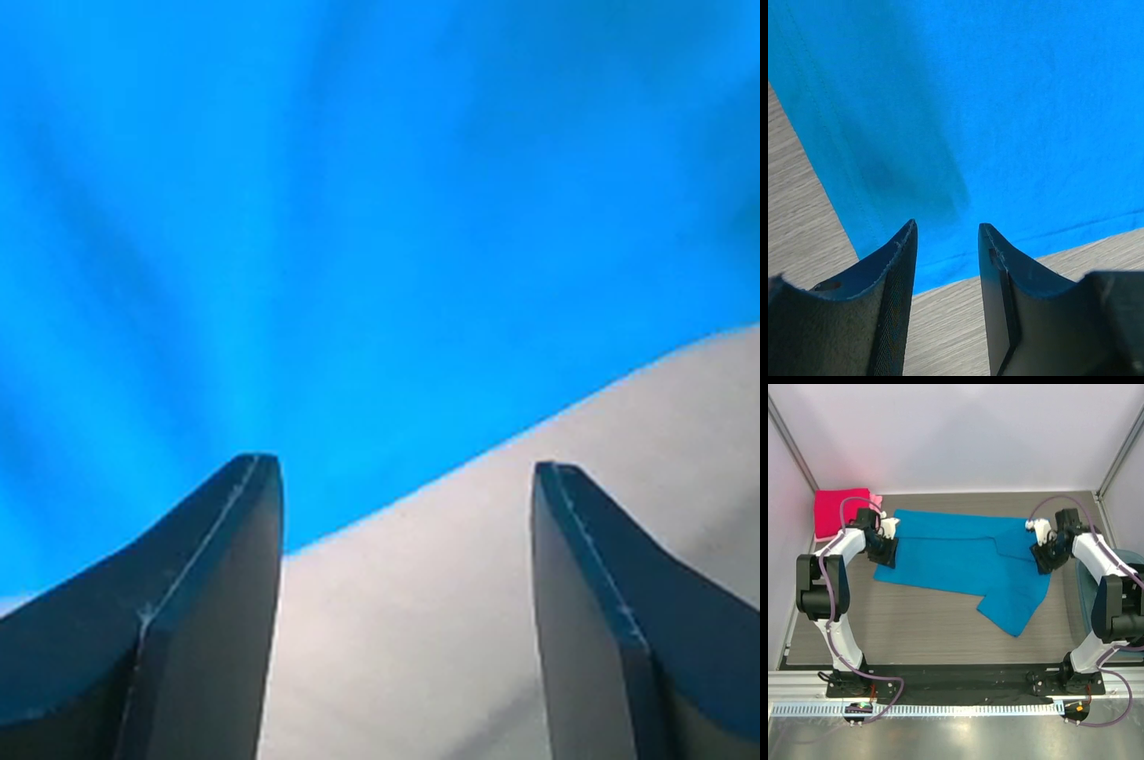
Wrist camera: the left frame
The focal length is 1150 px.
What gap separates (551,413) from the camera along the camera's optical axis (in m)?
0.220

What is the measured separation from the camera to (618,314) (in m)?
0.209

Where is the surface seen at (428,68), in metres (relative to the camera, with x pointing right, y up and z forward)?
(0.008, 0.052, 0.191)

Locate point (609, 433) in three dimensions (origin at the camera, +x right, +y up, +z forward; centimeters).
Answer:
(4.5, -1.0, 22.3)

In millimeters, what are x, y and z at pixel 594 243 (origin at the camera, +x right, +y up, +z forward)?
(39, 24, 203)

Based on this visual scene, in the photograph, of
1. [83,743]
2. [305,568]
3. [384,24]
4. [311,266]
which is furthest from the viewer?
[305,568]

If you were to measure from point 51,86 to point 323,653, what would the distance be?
0.131m

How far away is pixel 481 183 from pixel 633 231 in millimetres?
29

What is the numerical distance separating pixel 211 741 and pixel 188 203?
123mm

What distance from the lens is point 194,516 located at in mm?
118

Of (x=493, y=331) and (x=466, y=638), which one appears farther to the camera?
(x=466, y=638)

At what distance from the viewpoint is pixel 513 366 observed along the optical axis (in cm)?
21.6

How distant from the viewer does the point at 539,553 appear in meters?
0.138

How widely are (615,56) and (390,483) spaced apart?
0.306ft

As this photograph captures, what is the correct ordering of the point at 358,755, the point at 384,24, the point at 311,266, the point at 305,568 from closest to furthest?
the point at 384,24 → the point at 311,266 → the point at 305,568 → the point at 358,755

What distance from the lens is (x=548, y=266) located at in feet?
0.676

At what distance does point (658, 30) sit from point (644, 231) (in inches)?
1.39

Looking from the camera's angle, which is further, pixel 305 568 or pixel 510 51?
pixel 305 568

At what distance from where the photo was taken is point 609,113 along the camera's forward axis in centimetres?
19.2

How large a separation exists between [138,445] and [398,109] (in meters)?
0.085

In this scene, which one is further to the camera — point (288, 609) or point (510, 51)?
point (288, 609)

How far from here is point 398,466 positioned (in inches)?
8.98

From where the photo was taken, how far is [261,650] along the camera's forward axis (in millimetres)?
131
